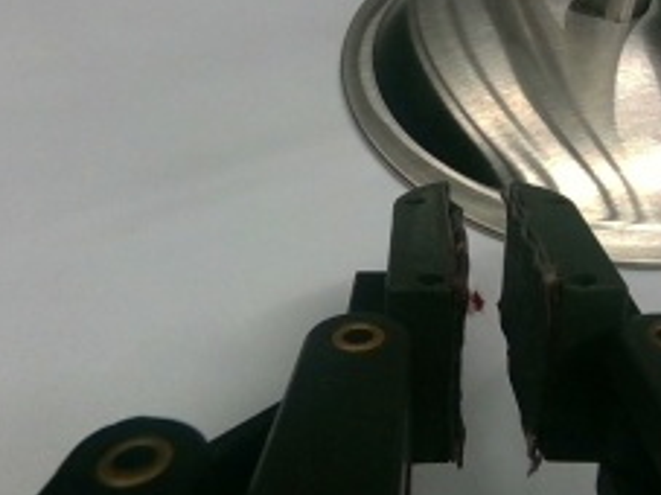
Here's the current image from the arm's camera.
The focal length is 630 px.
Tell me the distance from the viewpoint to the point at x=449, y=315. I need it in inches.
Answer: 3.0 inches
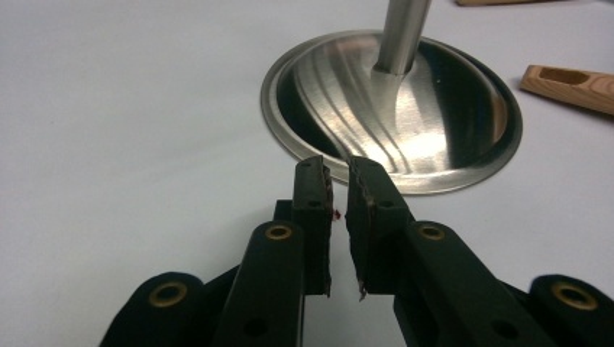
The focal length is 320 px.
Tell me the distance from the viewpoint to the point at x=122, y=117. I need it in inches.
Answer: 6.9 inches
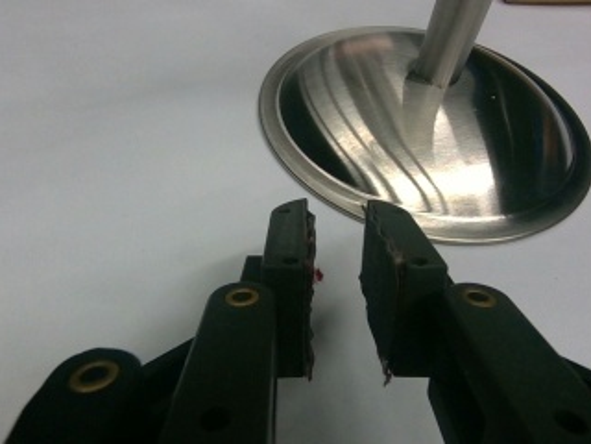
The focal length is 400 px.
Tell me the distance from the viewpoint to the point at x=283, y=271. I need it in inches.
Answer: 2.9 inches
